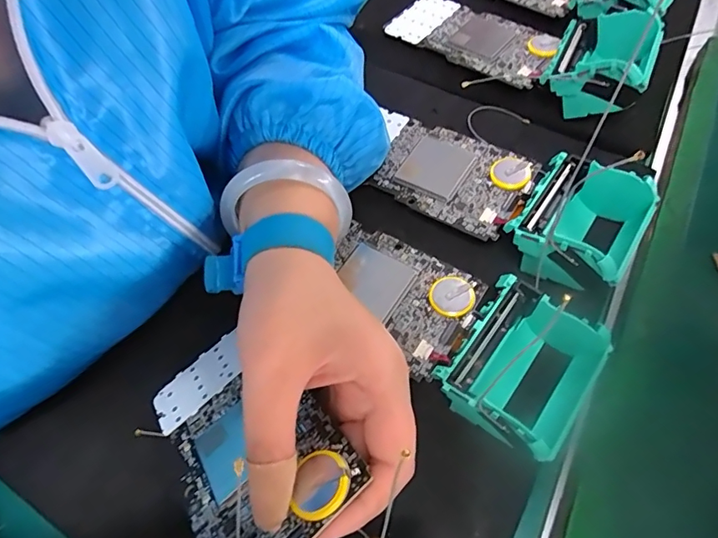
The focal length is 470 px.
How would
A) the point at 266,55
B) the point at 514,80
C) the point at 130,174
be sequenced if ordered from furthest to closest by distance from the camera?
the point at 514,80
the point at 266,55
the point at 130,174

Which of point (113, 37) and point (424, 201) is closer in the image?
point (113, 37)

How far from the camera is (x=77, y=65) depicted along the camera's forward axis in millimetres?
174

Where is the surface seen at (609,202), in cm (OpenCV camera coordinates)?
(15.0, -4.0, 27.5)

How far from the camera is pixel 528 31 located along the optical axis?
35.4 cm

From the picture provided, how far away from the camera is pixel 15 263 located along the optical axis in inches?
7.00

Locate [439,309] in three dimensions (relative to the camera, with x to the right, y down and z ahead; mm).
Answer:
(44, 21, 252)

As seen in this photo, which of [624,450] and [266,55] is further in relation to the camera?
[266,55]

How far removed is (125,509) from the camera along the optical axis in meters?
0.228

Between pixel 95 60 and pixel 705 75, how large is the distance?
38.2cm

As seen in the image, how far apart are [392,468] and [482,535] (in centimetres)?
8.6

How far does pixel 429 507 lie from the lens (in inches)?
9.12

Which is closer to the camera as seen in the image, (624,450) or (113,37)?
(113,37)

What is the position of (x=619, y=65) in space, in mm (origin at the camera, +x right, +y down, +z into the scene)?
(158, -124, 277)

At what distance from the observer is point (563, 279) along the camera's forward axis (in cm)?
25.5

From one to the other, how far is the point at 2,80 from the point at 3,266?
0.268 feet

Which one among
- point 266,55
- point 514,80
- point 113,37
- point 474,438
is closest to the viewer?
point 113,37

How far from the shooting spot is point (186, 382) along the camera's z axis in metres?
0.253

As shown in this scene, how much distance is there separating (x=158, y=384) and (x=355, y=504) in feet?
0.469

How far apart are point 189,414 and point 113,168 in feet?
0.399

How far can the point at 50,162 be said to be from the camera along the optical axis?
0.600ft

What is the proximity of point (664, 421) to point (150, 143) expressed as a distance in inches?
10.72

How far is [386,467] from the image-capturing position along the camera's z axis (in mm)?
172
